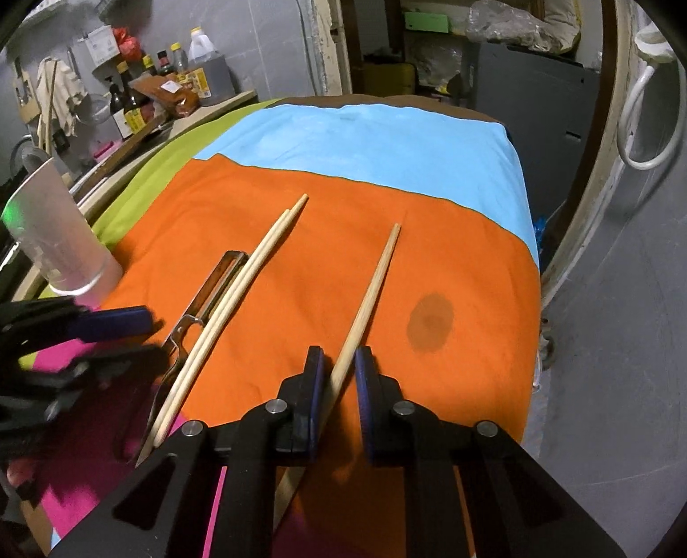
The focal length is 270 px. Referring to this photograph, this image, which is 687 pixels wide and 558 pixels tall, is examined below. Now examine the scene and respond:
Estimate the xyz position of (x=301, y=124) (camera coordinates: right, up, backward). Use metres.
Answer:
(-0.048, 0.180, -0.281)

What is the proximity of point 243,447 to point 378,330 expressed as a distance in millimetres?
85

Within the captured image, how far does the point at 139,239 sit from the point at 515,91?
3.402 feet

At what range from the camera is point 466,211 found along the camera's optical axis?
166 millimetres

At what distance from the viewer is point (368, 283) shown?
0.146 metres

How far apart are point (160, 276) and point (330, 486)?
18.0 centimetres

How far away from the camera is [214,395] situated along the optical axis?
0.115m

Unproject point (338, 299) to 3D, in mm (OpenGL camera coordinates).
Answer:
(-3, -11, -143)

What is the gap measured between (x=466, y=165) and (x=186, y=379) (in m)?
0.249

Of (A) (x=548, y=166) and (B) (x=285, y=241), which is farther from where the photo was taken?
(A) (x=548, y=166)

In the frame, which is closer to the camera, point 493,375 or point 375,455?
point 375,455

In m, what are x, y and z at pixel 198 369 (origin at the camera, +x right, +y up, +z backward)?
(-0.075, -0.047, -0.123)

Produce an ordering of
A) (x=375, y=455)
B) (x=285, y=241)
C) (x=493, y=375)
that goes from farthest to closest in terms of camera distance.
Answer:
(x=285, y=241)
(x=493, y=375)
(x=375, y=455)

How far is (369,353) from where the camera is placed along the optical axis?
11.5 cm

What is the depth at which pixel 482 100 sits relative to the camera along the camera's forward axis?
0.684 meters

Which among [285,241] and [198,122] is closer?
[285,241]

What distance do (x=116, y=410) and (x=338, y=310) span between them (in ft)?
0.507

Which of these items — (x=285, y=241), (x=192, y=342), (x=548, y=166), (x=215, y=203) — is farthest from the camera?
(x=548, y=166)

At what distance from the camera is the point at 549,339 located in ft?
2.526

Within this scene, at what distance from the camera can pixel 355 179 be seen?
0.202 m

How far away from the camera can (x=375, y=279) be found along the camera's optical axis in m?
0.144

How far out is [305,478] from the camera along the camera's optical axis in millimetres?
88

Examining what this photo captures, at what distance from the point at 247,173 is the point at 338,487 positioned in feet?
0.828
